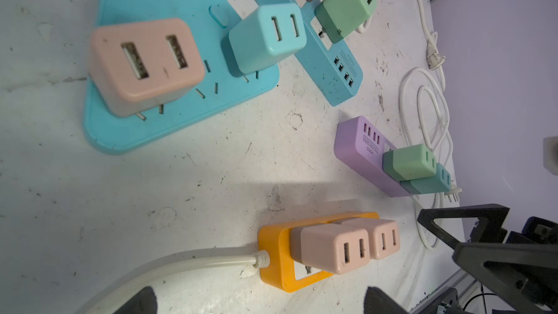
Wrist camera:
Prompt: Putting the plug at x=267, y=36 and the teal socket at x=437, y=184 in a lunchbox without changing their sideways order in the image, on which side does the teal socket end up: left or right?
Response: Right

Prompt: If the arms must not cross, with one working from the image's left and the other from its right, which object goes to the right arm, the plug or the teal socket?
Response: The teal socket

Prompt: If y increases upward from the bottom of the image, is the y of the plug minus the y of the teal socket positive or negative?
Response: Positive

